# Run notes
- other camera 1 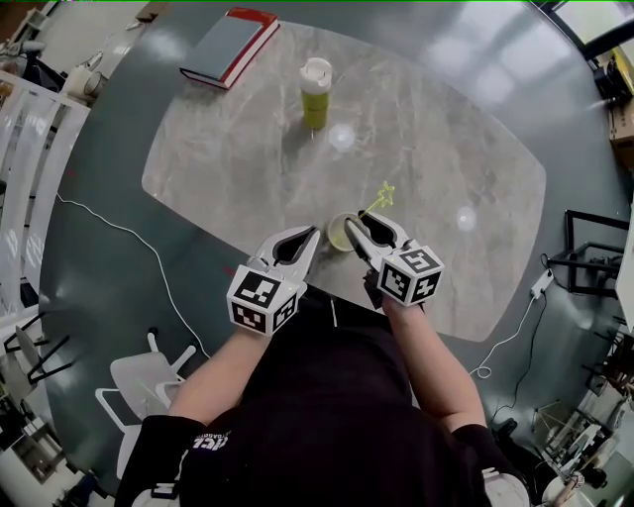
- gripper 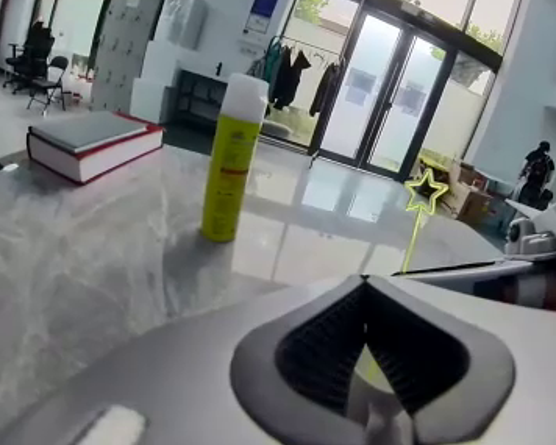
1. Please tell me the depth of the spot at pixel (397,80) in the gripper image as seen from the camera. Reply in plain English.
I'd say 9 feet.
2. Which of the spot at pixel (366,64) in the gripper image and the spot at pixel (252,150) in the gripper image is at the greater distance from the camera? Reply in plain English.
It would be the spot at pixel (366,64) in the gripper image.
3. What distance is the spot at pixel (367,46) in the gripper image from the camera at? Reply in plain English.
I'd say 8 feet.
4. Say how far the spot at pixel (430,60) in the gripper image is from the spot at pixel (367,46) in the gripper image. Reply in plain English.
About 3 feet.
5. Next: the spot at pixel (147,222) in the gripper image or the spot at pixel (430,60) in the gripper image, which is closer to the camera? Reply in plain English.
The spot at pixel (147,222) in the gripper image is in front.
